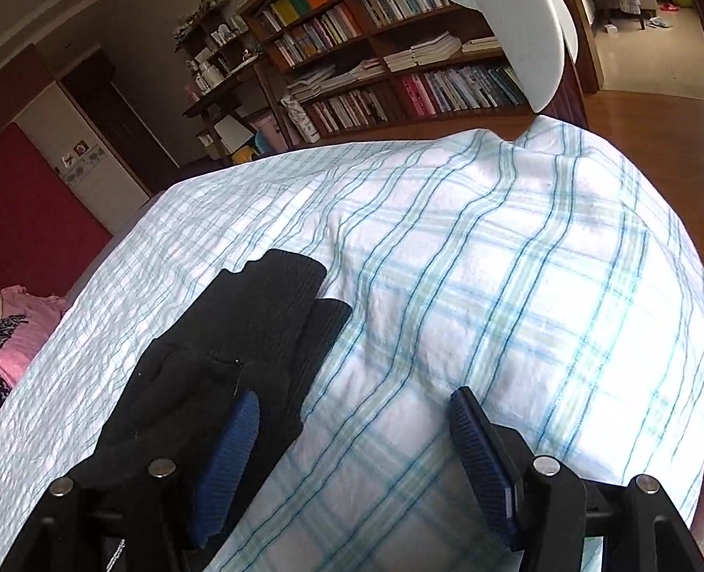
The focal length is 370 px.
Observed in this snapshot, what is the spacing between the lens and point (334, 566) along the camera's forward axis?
9.6 cm

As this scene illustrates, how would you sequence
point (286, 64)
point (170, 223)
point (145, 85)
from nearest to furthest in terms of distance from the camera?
1. point (170, 223)
2. point (286, 64)
3. point (145, 85)

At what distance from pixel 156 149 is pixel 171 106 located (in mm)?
1414

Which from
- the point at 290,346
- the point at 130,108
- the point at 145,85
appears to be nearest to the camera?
the point at 290,346

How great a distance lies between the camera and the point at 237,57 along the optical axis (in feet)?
8.006

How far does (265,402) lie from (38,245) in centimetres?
366.2

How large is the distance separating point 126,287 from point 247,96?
3.058 m

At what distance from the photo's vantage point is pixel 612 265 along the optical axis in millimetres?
108

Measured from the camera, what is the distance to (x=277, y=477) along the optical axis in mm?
137

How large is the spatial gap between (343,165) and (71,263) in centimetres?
350.7

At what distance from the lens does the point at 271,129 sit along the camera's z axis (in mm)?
2662

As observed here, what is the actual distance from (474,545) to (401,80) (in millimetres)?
2070

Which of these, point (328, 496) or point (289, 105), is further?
point (289, 105)

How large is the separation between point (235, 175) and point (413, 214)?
517 mm

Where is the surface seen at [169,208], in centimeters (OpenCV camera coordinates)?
(-33.7, -14.7, 61.7)

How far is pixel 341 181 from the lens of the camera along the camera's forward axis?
25.5cm

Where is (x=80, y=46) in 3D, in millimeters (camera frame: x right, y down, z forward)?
(-3659, -3320, 3162)

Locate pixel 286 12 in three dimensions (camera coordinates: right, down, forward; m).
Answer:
(-0.394, -1.690, 1.787)

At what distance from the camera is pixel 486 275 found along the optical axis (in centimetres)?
12.9

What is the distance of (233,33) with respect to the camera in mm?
2224

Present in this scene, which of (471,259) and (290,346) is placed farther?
(290,346)

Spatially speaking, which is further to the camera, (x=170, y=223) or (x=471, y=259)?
(x=170, y=223)

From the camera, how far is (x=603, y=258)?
0.363ft
